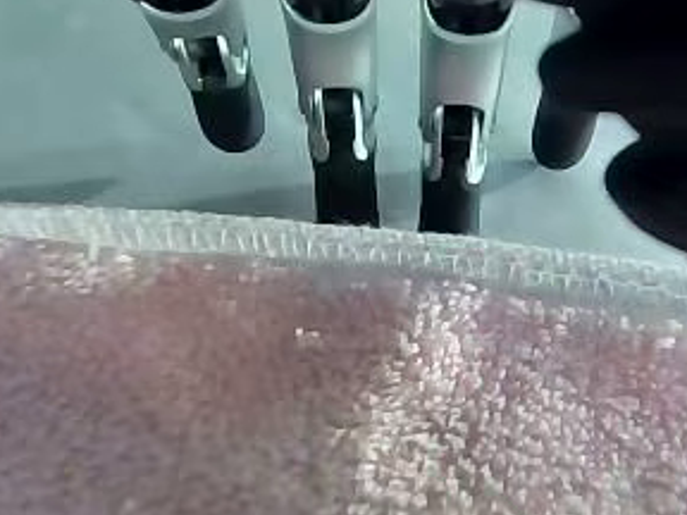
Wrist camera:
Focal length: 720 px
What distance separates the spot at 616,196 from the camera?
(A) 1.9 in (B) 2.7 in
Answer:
B
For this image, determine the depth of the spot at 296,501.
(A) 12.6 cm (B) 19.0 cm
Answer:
A
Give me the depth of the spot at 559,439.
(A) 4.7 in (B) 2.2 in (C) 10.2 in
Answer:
A
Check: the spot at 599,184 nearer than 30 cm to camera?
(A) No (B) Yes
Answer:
B
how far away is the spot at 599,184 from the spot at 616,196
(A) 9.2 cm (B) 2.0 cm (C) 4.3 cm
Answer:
A
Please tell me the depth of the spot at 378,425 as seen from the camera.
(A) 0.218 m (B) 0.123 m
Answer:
B
